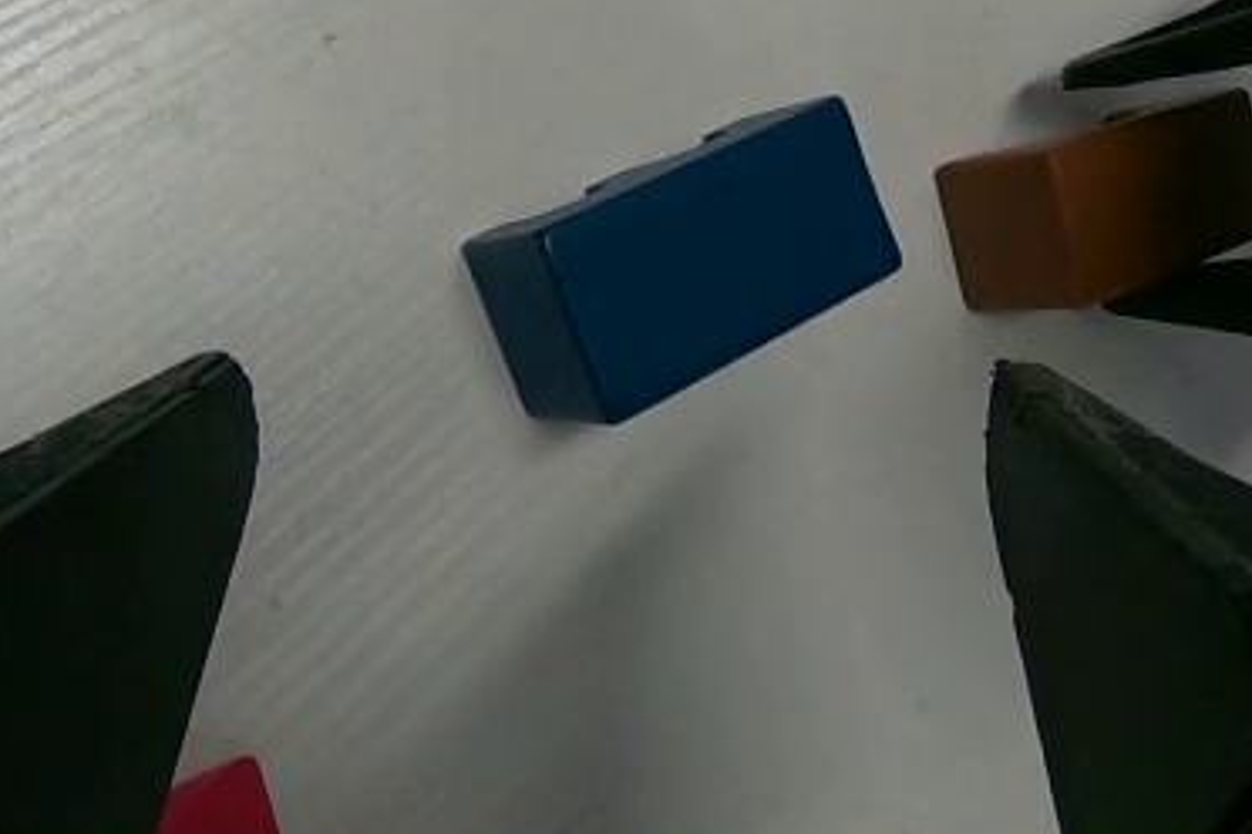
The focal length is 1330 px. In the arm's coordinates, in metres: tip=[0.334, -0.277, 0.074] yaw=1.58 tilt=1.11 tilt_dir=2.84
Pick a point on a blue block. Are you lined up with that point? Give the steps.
Blue block: pixel (624, 294)
Spot straight below the gripper: (421, 399)
Error right in the picture ≈ 0.019 m
Error up in the picture ≈ 0.015 m
Picture right, in the arm's axes = (cos(yaw), sin(yaw)) = (cos(1.58), sin(1.58)) = (-0.009, 1.000)
Picture up, in the arm's axes = (-sin(yaw), cos(yaw)) = (-1.000, -0.009)
Move = error right * picture right + error up * picture up = 0.019 * (-0.009, 1.000) + 0.015 * (-1.000, -0.009) = (-0.015, 0.019) m
New position = tip + move = (0.334, -0.277) + (-0.015, 0.019) = (0.319, -0.258) m
Length of the move = sqrt((-0.015)^2 + 0.019^2) = 0.024 m
Lined up (within 0.02 m)? 0.024 >= 0.02, so no
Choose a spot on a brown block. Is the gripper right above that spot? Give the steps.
Brown block: pixel (1078, 220)
Spot straight below the gripper: (421, 399)
Error right in the picture ≈ 0.110 m
Error up in the picture ≈ 0.032 m
Picture right, in the arm's axes = (cos(yaw), sin(yaw)) = (cos(1.58), sin(1.58)) = (-0.009, 1.000)
Picture up, in the arm's axes = (-sin(yaw), cos(yaw)) = (-1.000, -0.009)
Move = error right * picture right + error up * picture up = 0.110 * (-0.009, 1.000) + 0.032 * (-1.000, -0.009) = (-0.033, 0.110) m
New position = tip + move = (0.334, -0.277) + (-0.033, 0.110) = (0.301, -0.167) m
Length of the move = sqrt((-0.033)^2 + 0.110^2) = 0.115 m
Lined up (within 0.02 m)? 0.115 >= 0.02, so no
